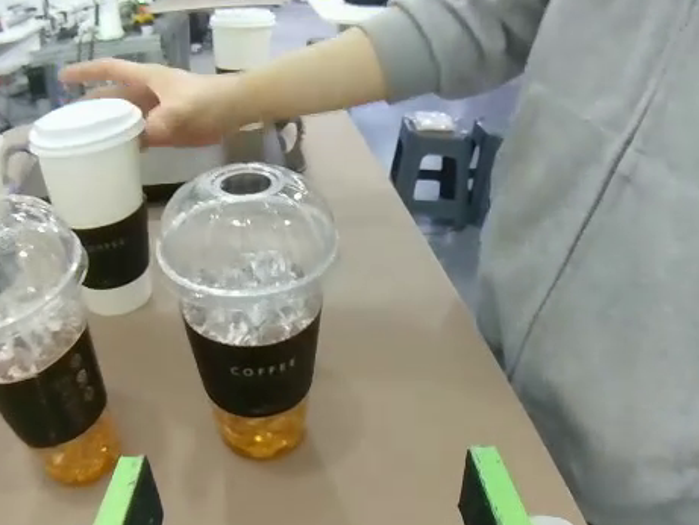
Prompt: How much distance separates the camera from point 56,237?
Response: 23.6 centimeters.

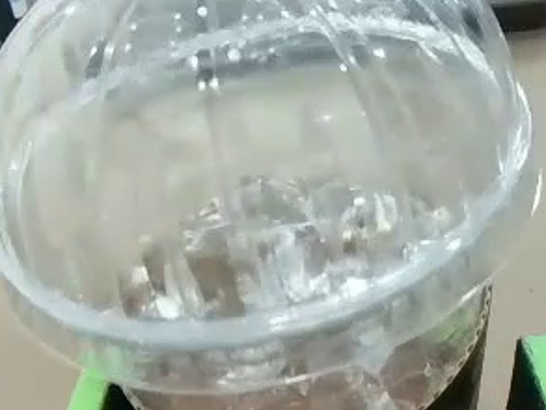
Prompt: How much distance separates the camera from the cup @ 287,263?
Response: 7.5 centimeters.

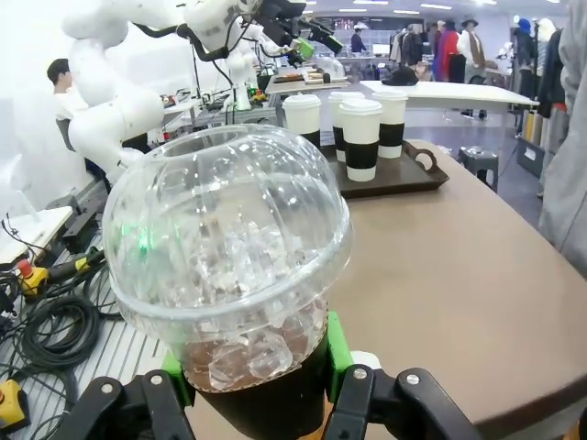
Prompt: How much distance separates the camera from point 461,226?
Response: 53.3 centimeters.

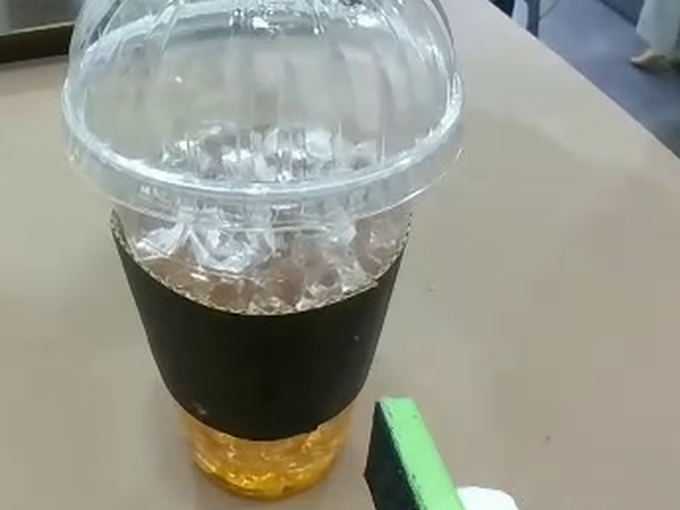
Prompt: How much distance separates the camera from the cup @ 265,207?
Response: 12.7 centimeters.

